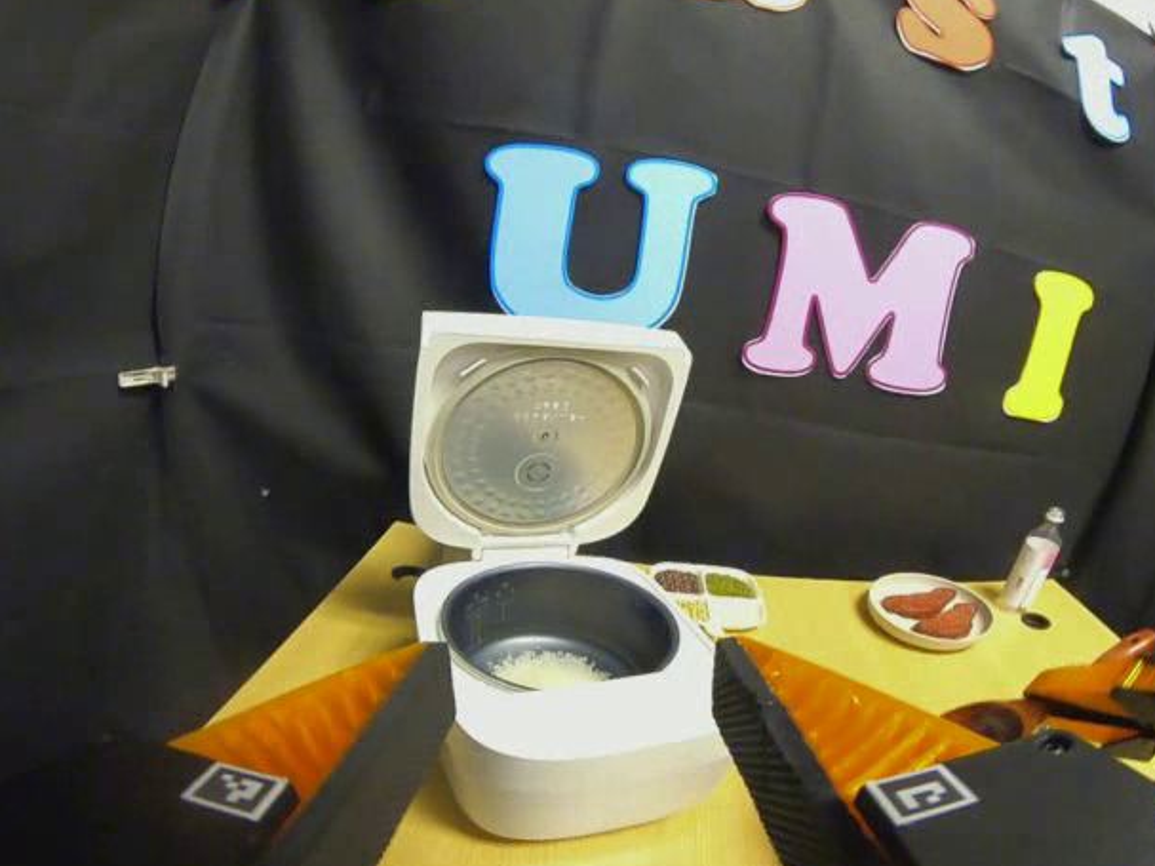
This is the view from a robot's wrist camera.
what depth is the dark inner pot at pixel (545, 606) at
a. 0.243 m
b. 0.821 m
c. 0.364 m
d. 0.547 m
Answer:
d. 0.547 m
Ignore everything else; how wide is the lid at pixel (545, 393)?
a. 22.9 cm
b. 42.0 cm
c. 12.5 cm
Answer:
a. 22.9 cm
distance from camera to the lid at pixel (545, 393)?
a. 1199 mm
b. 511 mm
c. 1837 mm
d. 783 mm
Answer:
b. 511 mm
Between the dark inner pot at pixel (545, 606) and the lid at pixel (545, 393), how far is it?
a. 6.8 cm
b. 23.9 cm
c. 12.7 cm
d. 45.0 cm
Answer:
b. 23.9 cm
